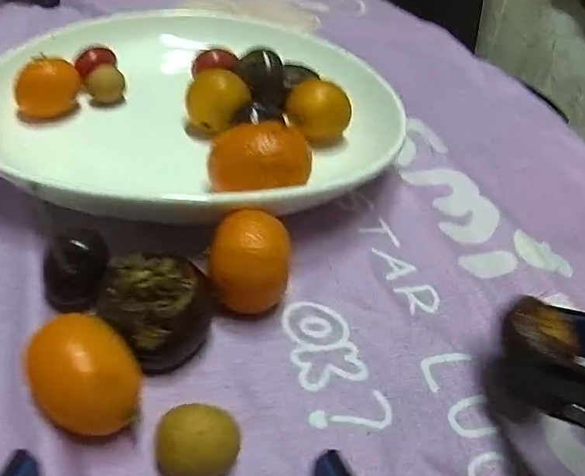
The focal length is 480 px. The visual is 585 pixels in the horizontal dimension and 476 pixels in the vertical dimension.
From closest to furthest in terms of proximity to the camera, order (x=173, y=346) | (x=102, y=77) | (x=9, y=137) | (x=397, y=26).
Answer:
(x=173, y=346) → (x=9, y=137) → (x=102, y=77) → (x=397, y=26)

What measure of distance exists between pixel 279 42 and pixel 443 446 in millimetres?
303

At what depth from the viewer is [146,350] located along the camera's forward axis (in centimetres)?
14.6

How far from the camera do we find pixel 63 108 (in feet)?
0.83

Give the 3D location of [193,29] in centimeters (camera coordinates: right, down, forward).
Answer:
(-6.9, -17.1, 35.3)

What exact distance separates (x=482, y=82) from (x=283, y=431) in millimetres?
407

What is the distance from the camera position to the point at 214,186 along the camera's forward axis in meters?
0.20

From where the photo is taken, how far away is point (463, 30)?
4.939ft

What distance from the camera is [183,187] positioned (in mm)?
225

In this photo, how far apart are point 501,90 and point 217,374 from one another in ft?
1.35

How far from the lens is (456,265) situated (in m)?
0.23

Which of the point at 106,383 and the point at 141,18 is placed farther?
the point at 141,18

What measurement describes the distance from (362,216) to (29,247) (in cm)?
16.2

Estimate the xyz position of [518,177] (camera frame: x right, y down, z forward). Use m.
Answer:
(0.161, -0.048, 0.310)

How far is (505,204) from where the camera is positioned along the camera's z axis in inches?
10.99

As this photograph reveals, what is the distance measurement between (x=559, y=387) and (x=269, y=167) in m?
0.14

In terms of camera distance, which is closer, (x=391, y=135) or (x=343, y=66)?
(x=391, y=135)

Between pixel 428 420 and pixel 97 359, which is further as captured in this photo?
pixel 428 420

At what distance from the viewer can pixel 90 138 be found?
24.8 centimetres

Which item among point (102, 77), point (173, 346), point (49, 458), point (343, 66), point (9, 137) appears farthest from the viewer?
point (343, 66)

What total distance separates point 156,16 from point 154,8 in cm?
15.2

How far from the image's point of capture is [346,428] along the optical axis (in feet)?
0.51

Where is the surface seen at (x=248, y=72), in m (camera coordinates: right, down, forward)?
(-0.021, -0.096, 0.263)
